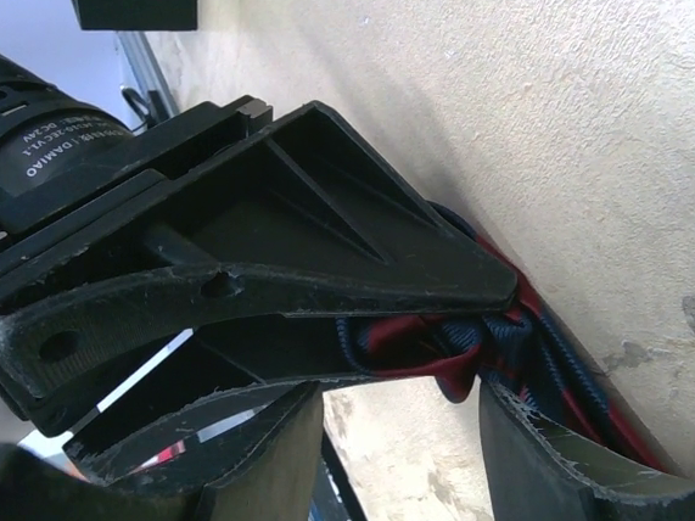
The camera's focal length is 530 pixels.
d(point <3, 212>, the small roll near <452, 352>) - 0.119 m
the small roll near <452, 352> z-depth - 0.156 m
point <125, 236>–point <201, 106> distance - 0.054 m
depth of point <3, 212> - 0.125 m
